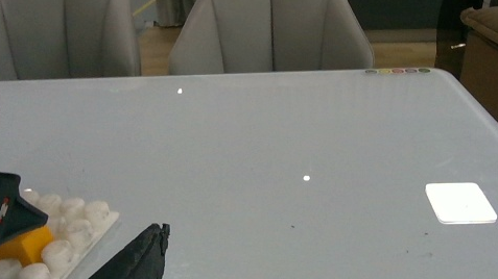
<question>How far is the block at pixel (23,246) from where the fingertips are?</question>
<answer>394 mm</answer>
